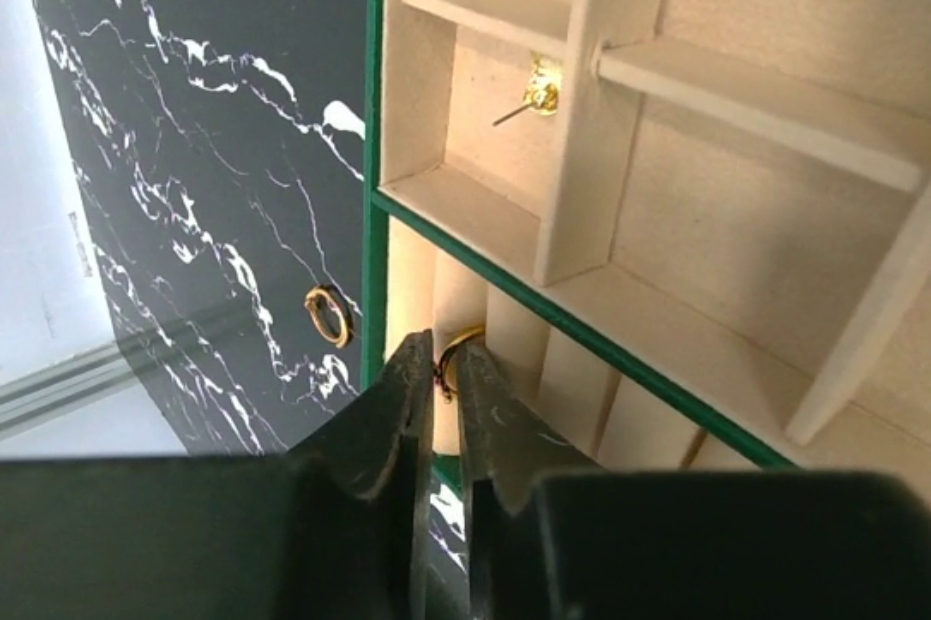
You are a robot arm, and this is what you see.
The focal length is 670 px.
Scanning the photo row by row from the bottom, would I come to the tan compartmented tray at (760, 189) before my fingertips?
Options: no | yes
no
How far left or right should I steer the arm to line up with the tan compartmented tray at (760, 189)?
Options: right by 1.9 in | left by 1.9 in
right by 1.9 in
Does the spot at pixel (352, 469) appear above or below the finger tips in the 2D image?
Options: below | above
below
